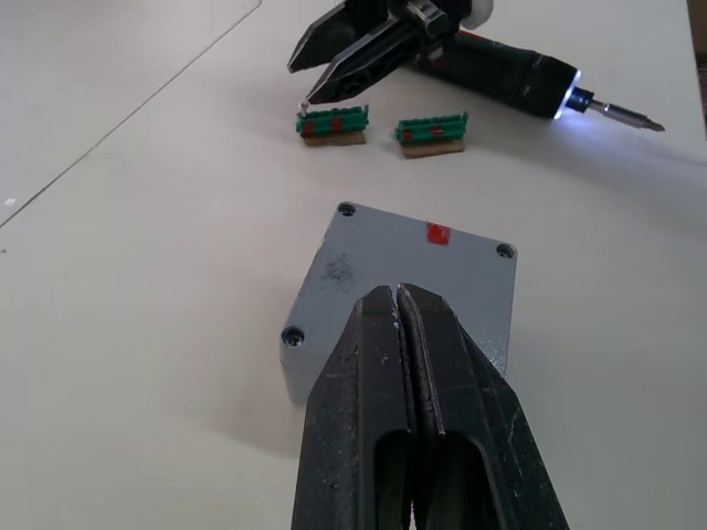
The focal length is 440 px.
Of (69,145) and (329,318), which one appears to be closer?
(329,318)

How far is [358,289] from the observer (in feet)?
0.510

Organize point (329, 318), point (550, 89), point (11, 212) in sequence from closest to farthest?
point (329, 318)
point (11, 212)
point (550, 89)

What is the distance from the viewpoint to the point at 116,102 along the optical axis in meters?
0.294

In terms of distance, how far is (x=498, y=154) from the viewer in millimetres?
287

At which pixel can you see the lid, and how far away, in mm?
(419, 255), 166 mm

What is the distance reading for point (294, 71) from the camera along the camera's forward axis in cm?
30.0

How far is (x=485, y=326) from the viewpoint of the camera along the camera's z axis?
15.1 centimetres

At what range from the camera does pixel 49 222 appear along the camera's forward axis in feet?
0.758

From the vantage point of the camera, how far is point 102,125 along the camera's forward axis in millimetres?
280

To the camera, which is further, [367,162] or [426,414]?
[367,162]

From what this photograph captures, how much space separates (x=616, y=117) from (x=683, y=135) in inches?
2.32

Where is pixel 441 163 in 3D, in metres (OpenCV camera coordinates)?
(0.056, -0.064, 0.278)

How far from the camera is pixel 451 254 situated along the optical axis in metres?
0.167

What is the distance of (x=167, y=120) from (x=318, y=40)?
11.3cm

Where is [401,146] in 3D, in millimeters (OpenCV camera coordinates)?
(31, -76, 282)

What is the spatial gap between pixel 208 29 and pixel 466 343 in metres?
0.379

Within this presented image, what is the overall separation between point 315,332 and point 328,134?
0.172 m
